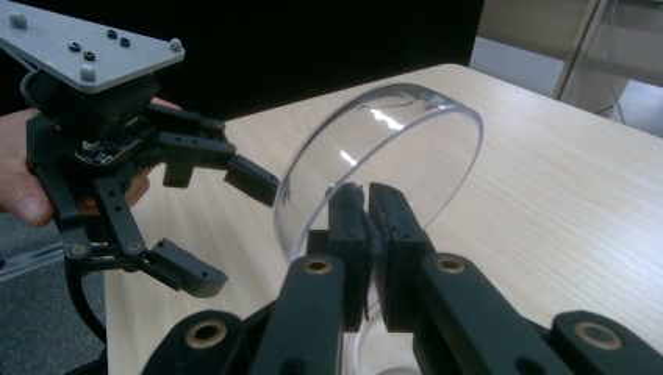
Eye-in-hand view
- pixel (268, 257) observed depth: 290 millimetres
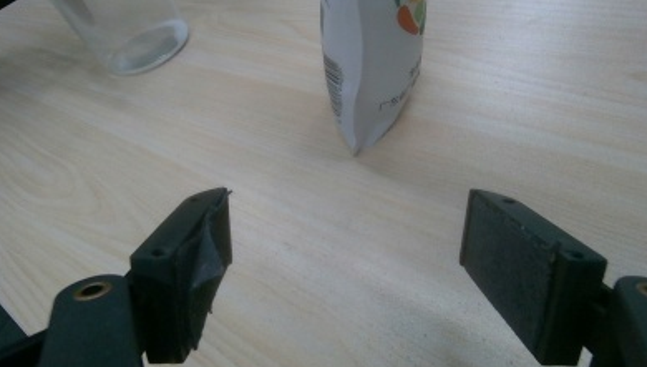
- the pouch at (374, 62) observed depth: 152 millimetres
